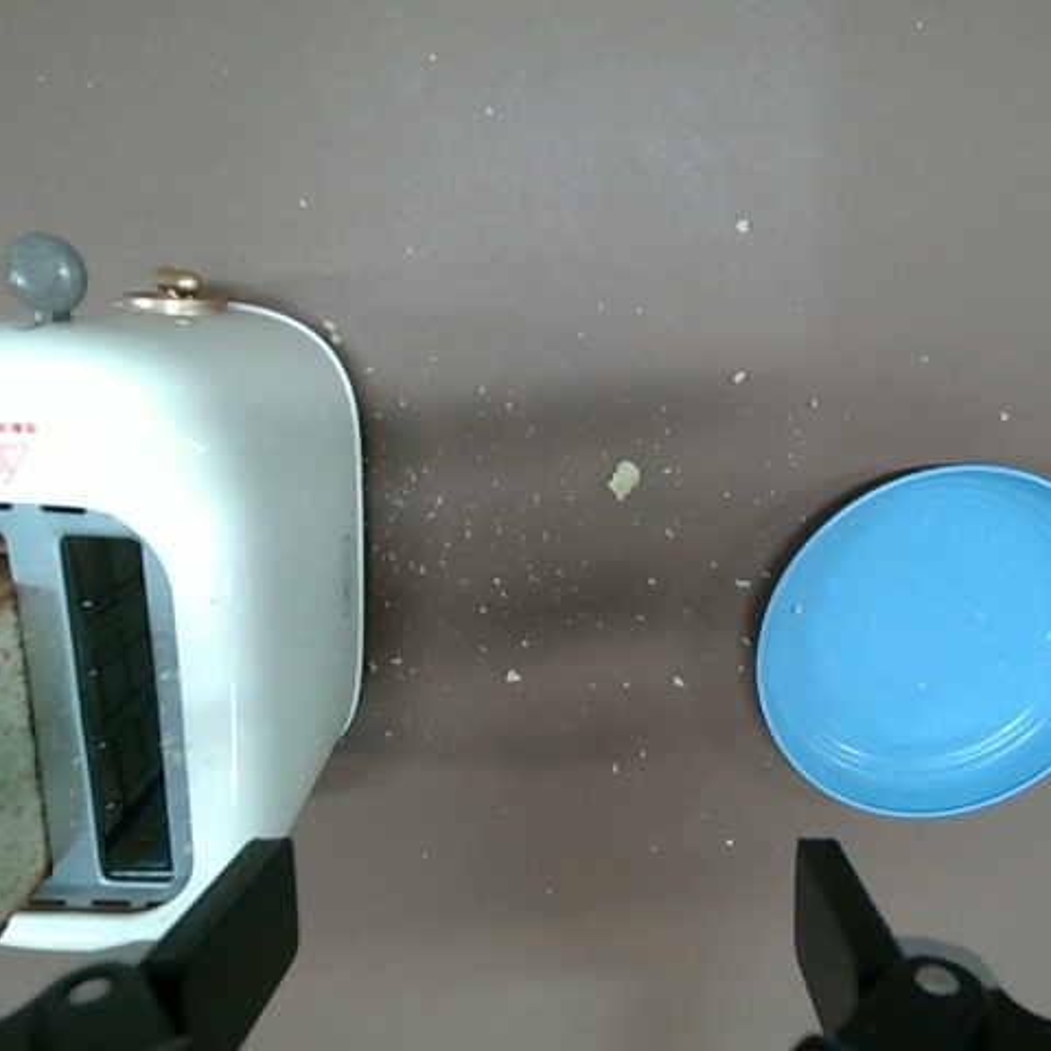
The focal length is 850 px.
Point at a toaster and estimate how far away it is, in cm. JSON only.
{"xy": [154, 454], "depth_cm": 25.3}
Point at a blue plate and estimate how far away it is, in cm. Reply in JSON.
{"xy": [949, 633], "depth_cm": 45.5}
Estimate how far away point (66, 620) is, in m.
0.27
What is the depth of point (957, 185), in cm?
39.3
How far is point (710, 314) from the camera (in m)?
0.41
